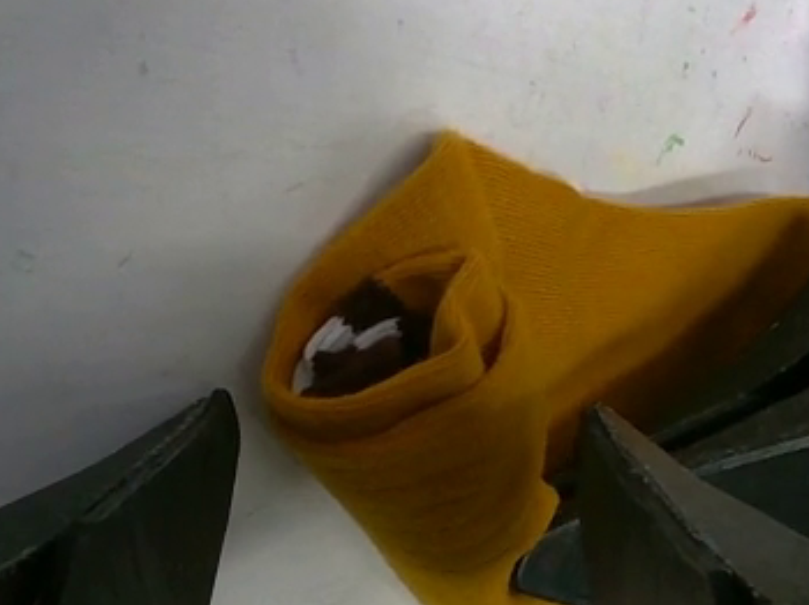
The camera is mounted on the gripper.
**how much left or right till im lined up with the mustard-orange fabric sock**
34 millimeters right

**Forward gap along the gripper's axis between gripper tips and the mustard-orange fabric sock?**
about 48 millimeters

